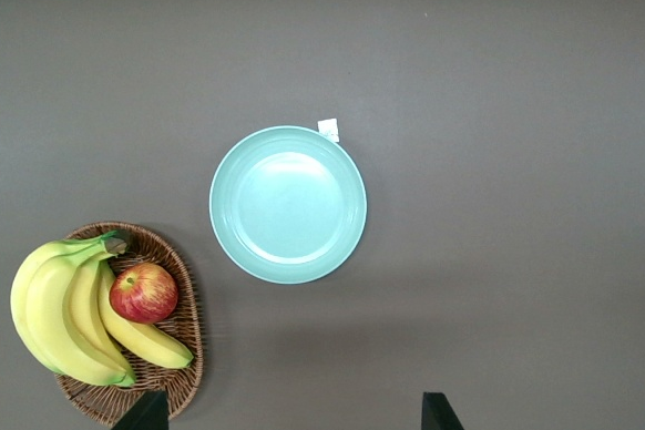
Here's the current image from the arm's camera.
Input: How far in front of the tool tip does the small white tag sit along the gripper's pointing direction, ignoring sideways offset (mm)? A rough figure will do.
Output: 402
Input: Say the depth of the red-yellow apple. (Unit: mm) A rough figure will do.
Output: 512
Input: Question for the scene: gripper goes 700 mm ahead in its facing direction — is the plate at <287, 194> still beyond it?
Output: No.
Input: Operator check: the small white tag left or right of TCP?
Output: right
Input: What's the sideways correction so the jaws line up with the plate at <287, 194> (mm)? A rough figure will do.
Output: 37 left
Input: Which direction and how far sideways to align the fingertips with the red-yellow apple (mm)? A rough figure will do.
Output: 204 left
